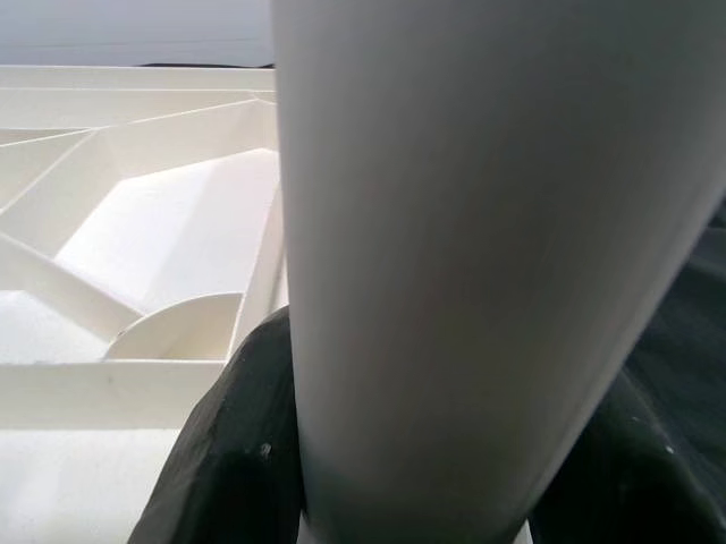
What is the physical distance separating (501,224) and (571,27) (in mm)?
19

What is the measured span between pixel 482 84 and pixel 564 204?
15 millimetres

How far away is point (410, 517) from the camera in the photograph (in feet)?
0.194

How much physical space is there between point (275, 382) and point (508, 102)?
0.045 metres

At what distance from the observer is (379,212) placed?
1.98 inches

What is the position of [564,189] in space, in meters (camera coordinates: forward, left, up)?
(0.047, -0.021, 0.008)

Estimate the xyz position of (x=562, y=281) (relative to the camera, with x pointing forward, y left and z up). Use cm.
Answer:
(5.2, -2.3, -0.2)

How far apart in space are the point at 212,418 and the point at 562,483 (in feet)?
0.151

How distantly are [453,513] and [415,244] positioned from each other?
1.39 inches

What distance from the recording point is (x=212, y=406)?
2.38 inches

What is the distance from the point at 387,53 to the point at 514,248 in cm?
2.4

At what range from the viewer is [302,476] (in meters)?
0.064

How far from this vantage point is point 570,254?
0.166 ft

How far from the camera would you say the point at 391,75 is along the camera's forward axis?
44 mm

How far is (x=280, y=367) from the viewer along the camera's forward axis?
65 mm

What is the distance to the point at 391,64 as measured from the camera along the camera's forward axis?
4.4cm

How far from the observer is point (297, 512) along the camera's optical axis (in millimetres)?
64

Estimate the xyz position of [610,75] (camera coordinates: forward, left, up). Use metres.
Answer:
(0.042, -0.023, 0.018)
